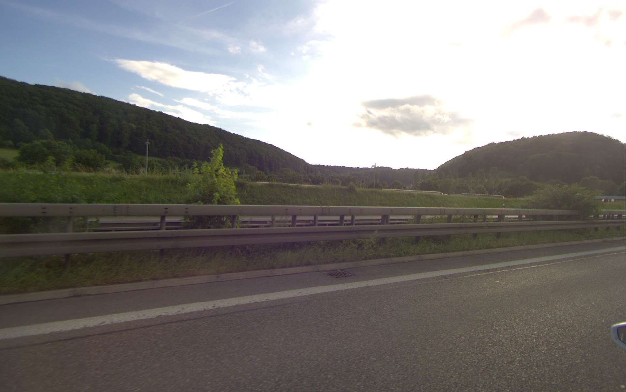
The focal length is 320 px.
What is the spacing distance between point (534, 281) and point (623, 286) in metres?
1.52

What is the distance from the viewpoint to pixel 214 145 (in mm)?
7116

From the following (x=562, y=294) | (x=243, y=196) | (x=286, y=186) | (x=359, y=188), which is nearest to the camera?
(x=562, y=294)

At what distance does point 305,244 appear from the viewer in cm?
735

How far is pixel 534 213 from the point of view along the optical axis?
493 inches

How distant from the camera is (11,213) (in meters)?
4.64

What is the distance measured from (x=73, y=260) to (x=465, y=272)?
7201 millimetres

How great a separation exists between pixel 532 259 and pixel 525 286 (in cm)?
333

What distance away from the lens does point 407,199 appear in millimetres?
38516

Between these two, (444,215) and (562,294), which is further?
(444,215)

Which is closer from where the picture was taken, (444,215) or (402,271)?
(402,271)

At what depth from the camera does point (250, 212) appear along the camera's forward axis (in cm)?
644

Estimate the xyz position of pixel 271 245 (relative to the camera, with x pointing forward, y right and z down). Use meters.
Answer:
(7.09, -0.98, 1.00)

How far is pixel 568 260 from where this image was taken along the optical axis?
8.38 m

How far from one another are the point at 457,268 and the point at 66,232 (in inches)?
287

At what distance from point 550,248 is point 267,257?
932 cm

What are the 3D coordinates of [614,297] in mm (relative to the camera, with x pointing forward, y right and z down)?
(5206, 4843, 1541)

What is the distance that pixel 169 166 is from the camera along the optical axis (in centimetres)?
2674

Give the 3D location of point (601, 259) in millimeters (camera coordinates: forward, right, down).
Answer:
(8610, 7674, 1581)

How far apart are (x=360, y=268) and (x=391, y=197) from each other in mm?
31865

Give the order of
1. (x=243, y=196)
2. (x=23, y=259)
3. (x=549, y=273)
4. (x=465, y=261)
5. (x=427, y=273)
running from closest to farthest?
(x=23, y=259)
(x=427, y=273)
(x=549, y=273)
(x=465, y=261)
(x=243, y=196)

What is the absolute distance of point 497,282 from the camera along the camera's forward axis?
592 cm

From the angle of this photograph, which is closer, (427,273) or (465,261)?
(427,273)
